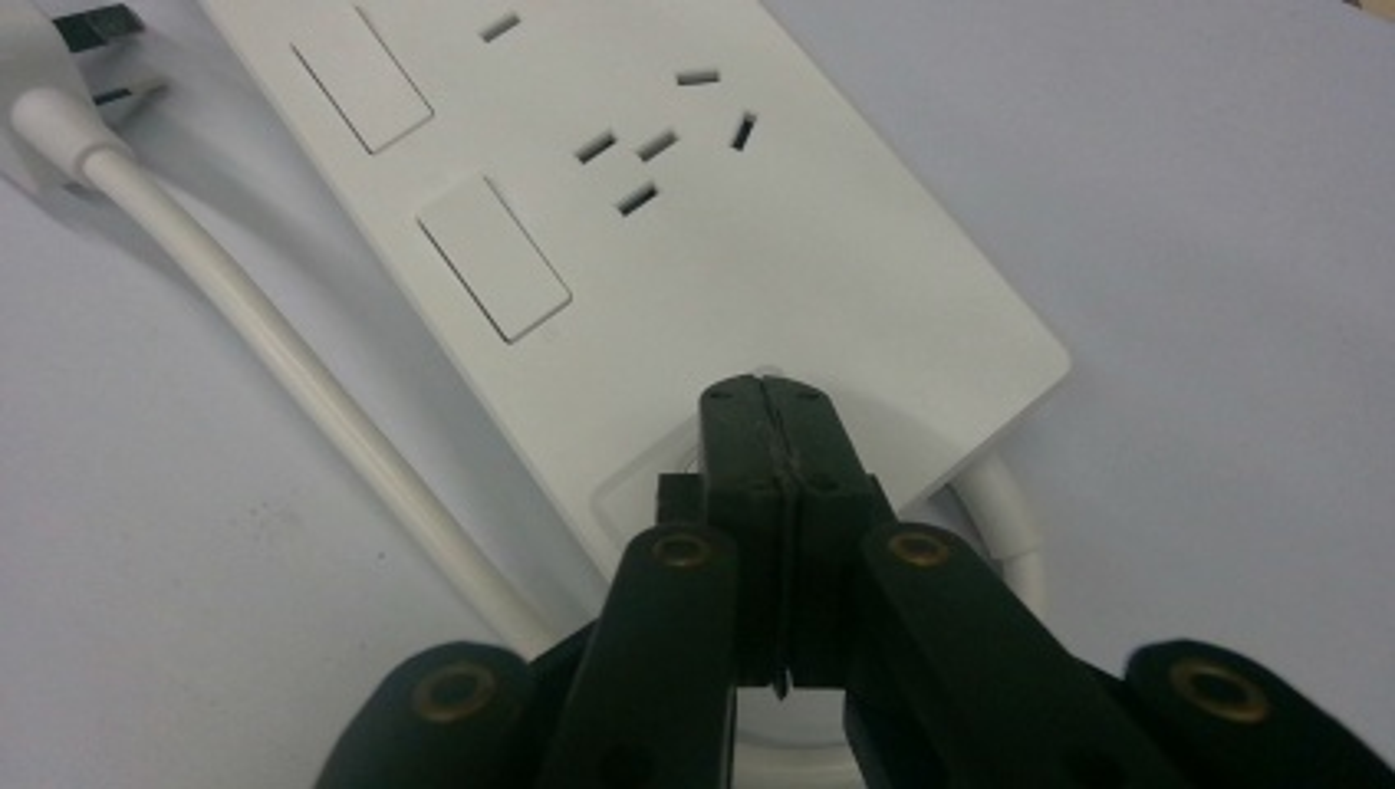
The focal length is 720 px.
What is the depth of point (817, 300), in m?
0.122
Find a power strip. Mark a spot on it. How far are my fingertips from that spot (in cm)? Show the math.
Where the fingertips would meet: pixel (752, 435), depth ≈ 11.2 cm
Power strip: pixel (653, 225), depth ≈ 12.5 cm
Ahead = object depth - fingertip depth = 12.5 - 11.2 = 1.3 cm
Right of the fingertips ≈ -1.6 cm
Down from the fingertips ≈ -3.6 cm
Straight-line distance = √(ahead² + right² + down²) = √(1.3² + (-1.6)² + (-3.6)²) = 4.1 cm
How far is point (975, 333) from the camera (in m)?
0.121
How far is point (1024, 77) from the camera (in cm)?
16.0
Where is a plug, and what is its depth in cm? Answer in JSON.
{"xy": [54, 129], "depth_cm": 12.8}
